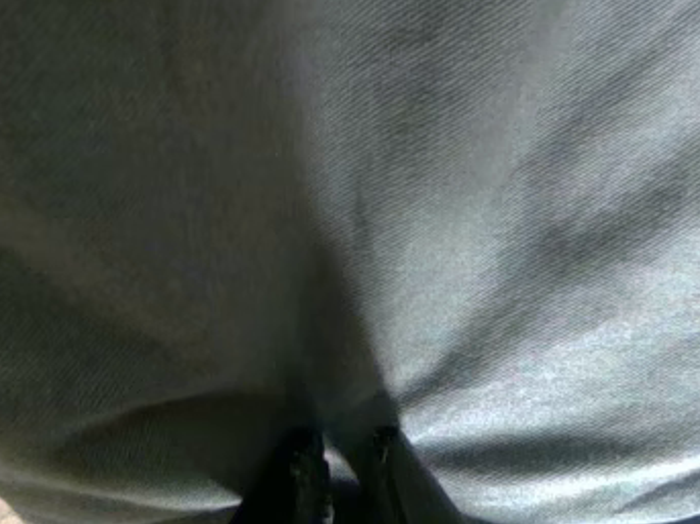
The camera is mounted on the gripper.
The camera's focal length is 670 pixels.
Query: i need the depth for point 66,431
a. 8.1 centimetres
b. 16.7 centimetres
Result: a
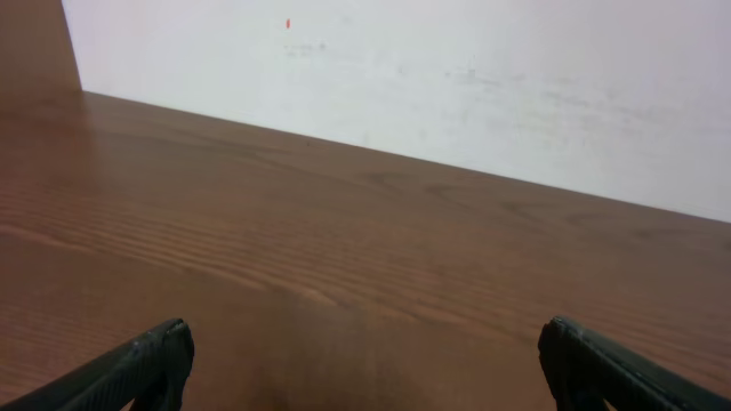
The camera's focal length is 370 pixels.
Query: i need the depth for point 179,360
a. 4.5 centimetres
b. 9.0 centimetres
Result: b
